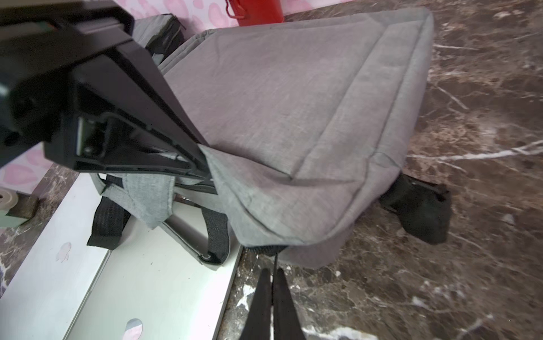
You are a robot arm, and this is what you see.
the surface at x=55, y=237 compared to the surface at x=280, y=88, nearer:
the surface at x=280, y=88
the surface at x=463, y=92 compared to the surface at x=311, y=130, nearer:
the surface at x=311, y=130
the surface at x=194, y=274 compared to the surface at x=265, y=176, nearer:
the surface at x=265, y=176
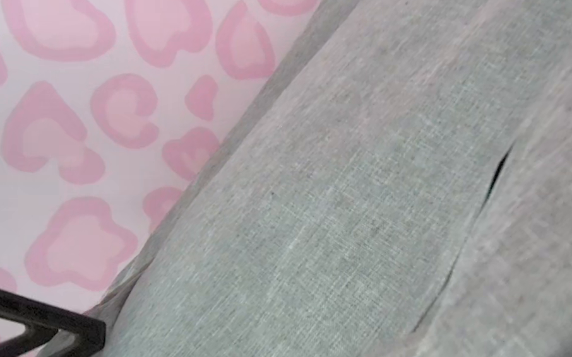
the surface at x=3, y=62 compared to the surface at x=293, y=137, nearer:
the surface at x=293, y=137
the surface at x=511, y=115 compared to the surface at x=160, y=263, nearer:
the surface at x=511, y=115
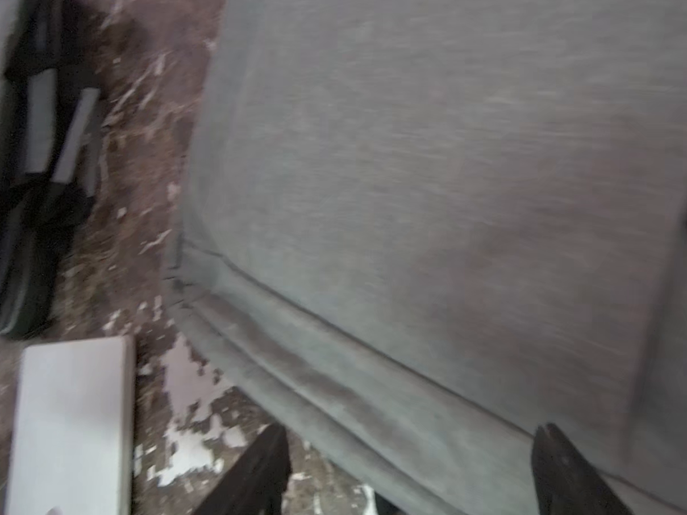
the surface at x=392, y=343 compared to the surface at x=61, y=124, nearer:
the surface at x=392, y=343
the surface at x=456, y=395 compared to the surface at x=587, y=400, nearer:
the surface at x=587, y=400
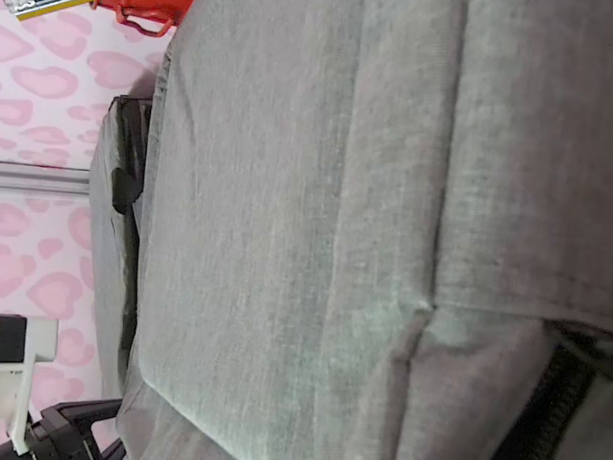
the surface at x=16, y=453 compared to the surface at x=333, y=67, nearer:
the surface at x=333, y=67
